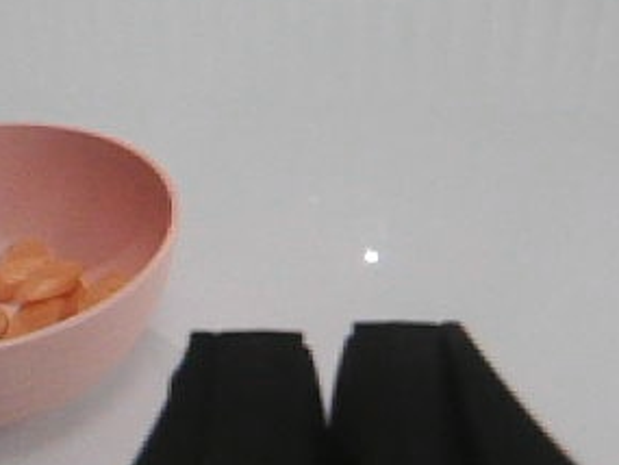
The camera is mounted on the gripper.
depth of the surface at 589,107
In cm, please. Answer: 55.7cm
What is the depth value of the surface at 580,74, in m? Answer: 0.588m
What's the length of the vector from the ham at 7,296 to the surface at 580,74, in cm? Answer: 33.9cm
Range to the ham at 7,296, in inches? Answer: 16.0in
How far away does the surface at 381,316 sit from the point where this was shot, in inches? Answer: 16.1in
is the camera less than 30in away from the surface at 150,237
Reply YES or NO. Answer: YES
